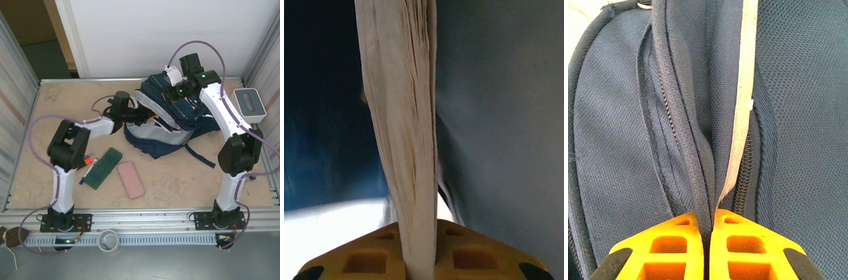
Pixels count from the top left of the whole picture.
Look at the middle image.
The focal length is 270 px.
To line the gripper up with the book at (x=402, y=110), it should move 0.2 inches left and 1.9 inches up.
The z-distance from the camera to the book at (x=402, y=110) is 2.6 inches.
